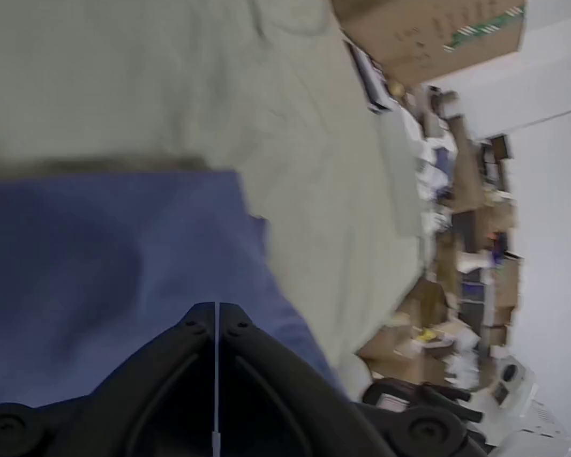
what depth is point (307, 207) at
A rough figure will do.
Somewhere near 32cm.
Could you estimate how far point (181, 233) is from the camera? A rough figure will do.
It's 17cm away.
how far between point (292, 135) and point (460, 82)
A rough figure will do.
approx 271cm
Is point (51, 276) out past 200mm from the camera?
no
